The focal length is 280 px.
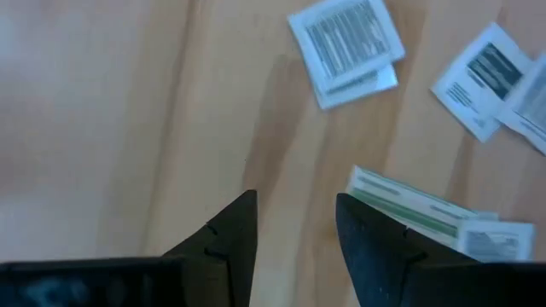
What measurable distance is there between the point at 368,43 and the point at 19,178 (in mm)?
241

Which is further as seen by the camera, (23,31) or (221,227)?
(23,31)

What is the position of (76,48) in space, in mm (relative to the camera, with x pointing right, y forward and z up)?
(-125, 172, 68)

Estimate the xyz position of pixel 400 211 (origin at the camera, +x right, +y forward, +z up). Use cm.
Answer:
(8.2, 18.0, -3.6)

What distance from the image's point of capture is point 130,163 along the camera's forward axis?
17.9 centimetres

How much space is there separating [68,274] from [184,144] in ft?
0.48

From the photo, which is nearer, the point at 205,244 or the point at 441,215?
the point at 205,244

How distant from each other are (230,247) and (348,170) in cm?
12.8

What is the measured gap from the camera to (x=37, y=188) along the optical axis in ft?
0.59

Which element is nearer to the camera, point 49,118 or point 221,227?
point 221,227

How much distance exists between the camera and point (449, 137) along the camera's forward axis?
0.18 metres

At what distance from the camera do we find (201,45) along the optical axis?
0.17m

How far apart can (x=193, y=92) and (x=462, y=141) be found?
175 mm

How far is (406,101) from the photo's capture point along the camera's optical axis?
0.17 metres

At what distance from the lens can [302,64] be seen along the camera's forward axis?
0.17 meters

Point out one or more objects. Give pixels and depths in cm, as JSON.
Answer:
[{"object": "small white packet", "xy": [499, 239], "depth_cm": 18.1}, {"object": "greenish strip packet", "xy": [401, 203], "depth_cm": 18.0}]

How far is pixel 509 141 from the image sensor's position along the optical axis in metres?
0.18

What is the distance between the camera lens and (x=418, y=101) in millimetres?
174
